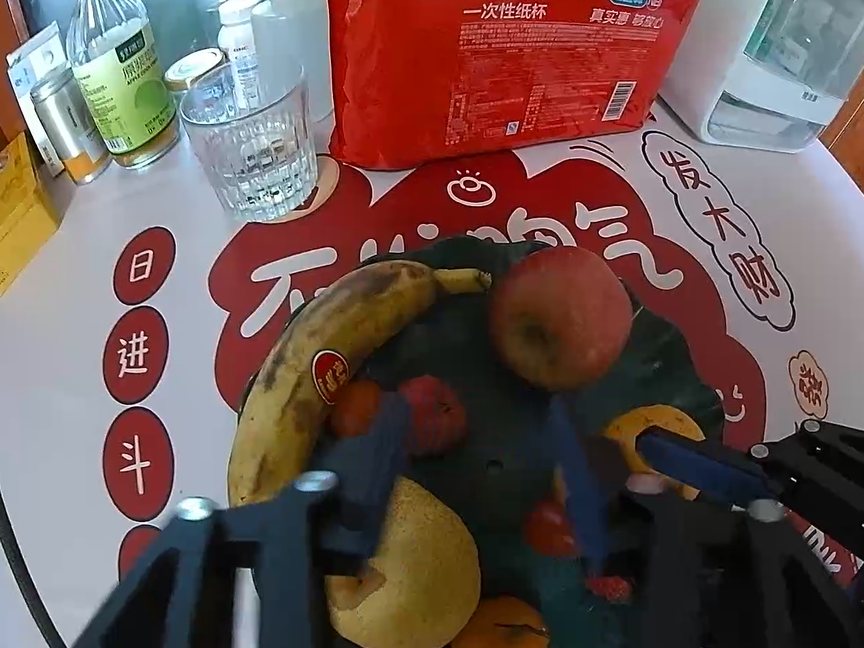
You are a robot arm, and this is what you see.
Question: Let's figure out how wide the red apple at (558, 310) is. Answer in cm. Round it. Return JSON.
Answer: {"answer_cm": 6}

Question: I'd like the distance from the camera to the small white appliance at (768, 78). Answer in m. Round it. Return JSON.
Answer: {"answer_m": 0.27}

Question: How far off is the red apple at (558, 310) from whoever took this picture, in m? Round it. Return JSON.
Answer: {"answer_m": 0.17}

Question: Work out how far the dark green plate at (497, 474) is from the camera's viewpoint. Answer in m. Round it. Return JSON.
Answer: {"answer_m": 0.18}

